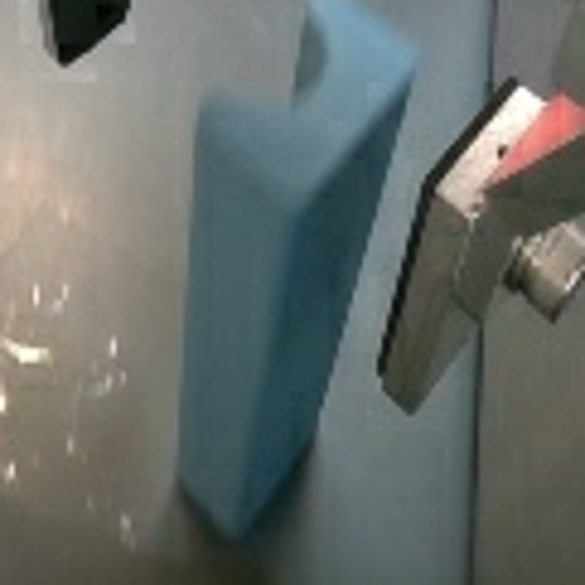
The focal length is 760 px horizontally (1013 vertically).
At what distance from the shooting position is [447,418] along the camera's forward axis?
0.23 meters

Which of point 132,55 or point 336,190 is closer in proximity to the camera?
point 336,190

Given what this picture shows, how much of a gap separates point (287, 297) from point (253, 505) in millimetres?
69

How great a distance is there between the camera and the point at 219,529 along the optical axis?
0.20m

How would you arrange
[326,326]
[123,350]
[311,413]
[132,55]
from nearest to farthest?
[326,326], [311,413], [123,350], [132,55]

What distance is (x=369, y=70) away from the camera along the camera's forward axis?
0.453 ft

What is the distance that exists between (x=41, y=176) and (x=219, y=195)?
0.14 m

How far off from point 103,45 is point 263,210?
177 mm

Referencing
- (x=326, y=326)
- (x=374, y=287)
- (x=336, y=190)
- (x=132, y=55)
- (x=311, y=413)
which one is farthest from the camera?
(x=132, y=55)

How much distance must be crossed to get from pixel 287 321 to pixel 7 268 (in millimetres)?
121

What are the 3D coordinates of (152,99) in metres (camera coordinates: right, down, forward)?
(-0.051, -0.053, 0.270)

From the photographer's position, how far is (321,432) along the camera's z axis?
8.63 inches

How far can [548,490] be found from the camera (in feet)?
0.64

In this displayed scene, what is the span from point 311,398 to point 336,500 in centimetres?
3.0

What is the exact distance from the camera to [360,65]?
13.8cm

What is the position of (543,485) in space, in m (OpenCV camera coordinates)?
(0.062, 0.036, 0.196)

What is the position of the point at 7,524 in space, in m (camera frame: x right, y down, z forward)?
(-0.068, 0.042, 0.172)

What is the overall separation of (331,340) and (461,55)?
159mm

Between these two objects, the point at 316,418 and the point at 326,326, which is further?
the point at 316,418

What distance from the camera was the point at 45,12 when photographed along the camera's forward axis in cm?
15.1

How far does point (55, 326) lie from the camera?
8.69 inches

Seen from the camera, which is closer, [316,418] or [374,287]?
[316,418]

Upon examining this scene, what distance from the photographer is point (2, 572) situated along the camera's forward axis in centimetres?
15.5
